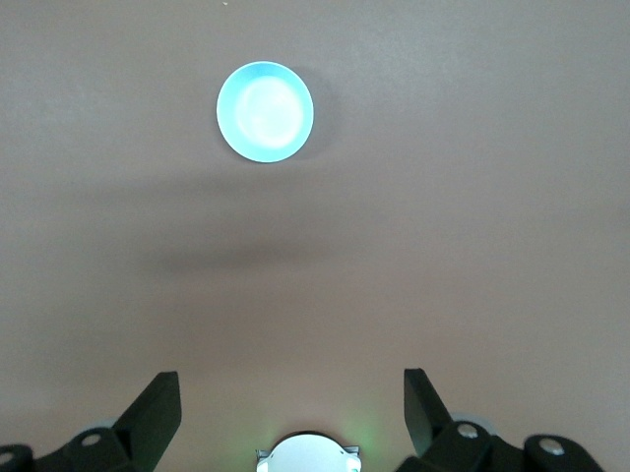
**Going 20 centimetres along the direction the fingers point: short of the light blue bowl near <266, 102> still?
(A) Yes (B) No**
A

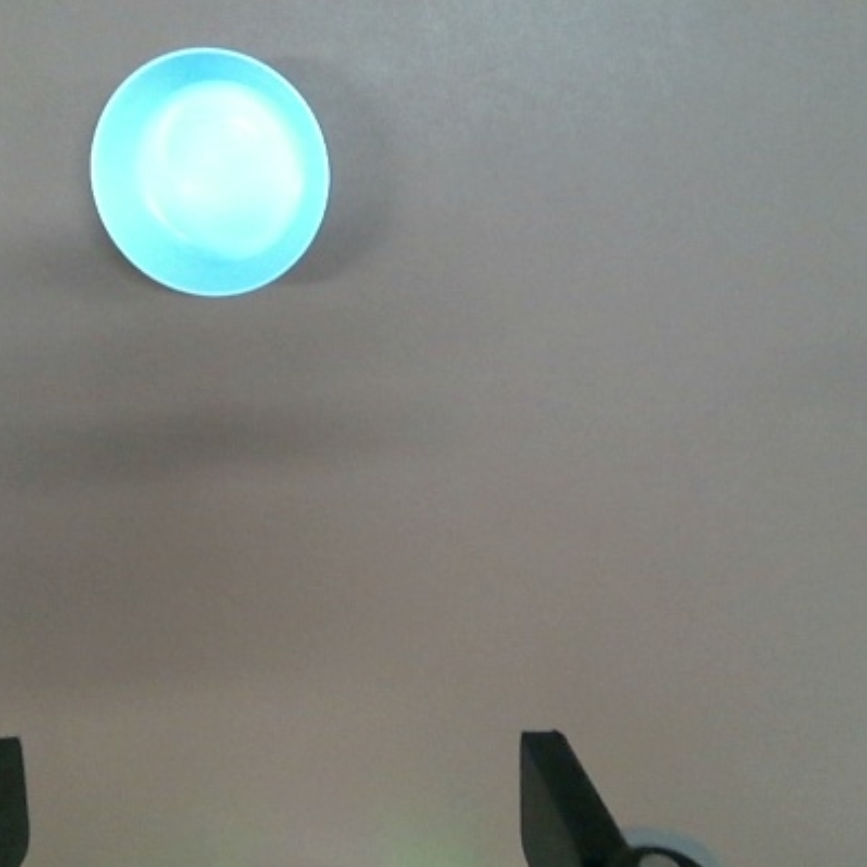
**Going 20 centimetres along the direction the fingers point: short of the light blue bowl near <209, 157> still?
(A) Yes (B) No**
A

